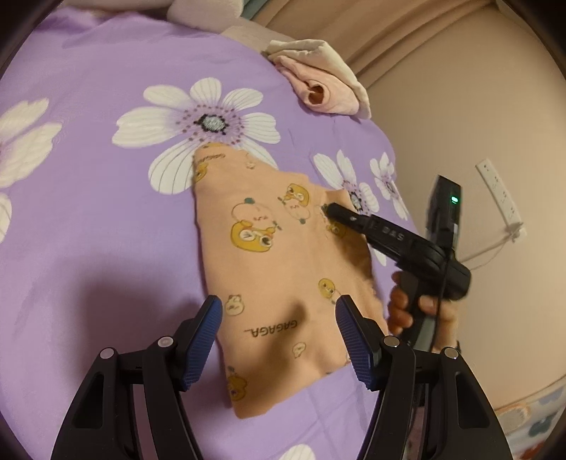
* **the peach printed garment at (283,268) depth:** 16.7 cm
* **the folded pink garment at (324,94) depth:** 36.1 cm
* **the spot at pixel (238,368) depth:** 12.4 cm
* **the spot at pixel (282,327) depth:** 14.7 cm
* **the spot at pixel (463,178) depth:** 75.4 cm
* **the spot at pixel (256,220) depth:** 17.2 cm
